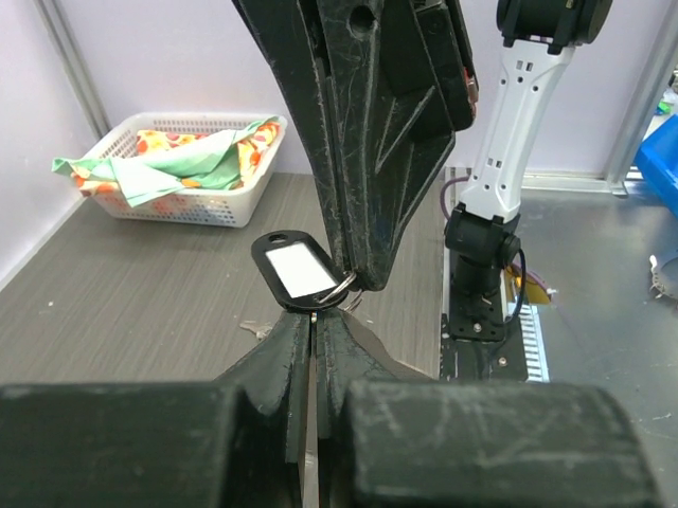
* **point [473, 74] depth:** 17.6 centimetres
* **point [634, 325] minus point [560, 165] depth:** -24.1 centimetres
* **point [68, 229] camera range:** 83.2 centimetres
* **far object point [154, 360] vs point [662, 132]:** point [662, 132]
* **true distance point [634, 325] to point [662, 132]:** 37.9 centimetres
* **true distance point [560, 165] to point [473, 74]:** 77.4 centimetres
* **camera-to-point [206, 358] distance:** 60.9 centimetres
